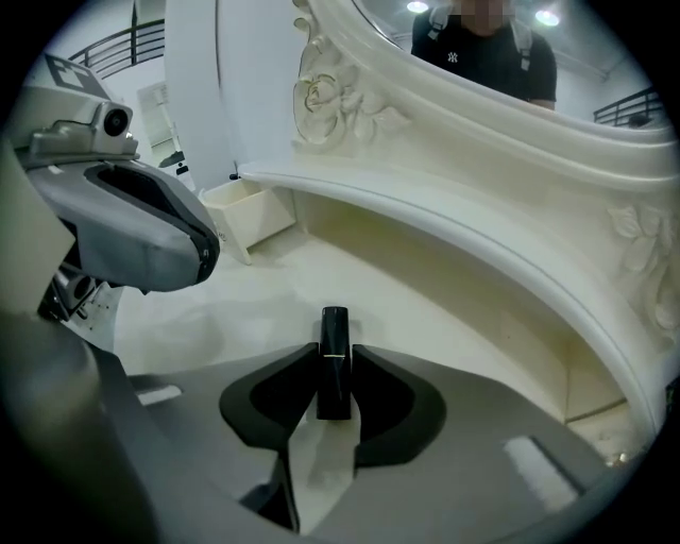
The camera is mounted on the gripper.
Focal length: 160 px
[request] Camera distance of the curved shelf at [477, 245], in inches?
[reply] That's 2.6 inches.
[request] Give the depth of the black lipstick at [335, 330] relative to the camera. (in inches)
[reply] Approximately 4.4 inches.
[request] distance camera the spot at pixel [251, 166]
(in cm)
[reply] 22.3 centimetres.
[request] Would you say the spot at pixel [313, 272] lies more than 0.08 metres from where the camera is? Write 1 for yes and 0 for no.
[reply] 1
